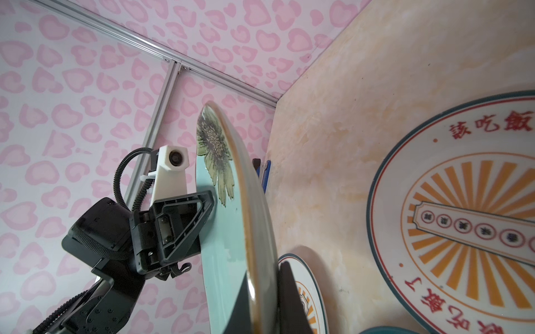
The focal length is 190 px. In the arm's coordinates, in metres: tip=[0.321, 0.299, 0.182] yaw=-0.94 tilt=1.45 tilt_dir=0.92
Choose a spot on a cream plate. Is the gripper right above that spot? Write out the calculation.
Cream plate: pixel (452, 197)
Where the gripper would land: (463, 302)
Error right in the picture ≈ 0.037 m, after correcting for the viewing angle (in raw pixels, the point is left of the landing spot)
Error up in the picture ≈ 0.067 m
Picture right, in the arm's axes = (cos(yaw), sin(yaw)) = (cos(-0.94), sin(-0.94)) = (0.590, -0.808)
Picture up, in the arm's axes = (-sin(yaw), cos(yaw)) = (0.808, 0.590)
Move = error right × picture right + error up × picture up = 0.037 × (0.590, -0.808) + 0.067 × (0.808, 0.590) = (0.076, 0.010) m
New position = tip + move = (0.321, 0.299) + (0.076, 0.010) = (0.397, 0.309) m
Distance to move = √(0.076² + 0.010²) = 0.077 m
Lined up (within 0.02 m)? 0.077 ≥ 0.02, so no
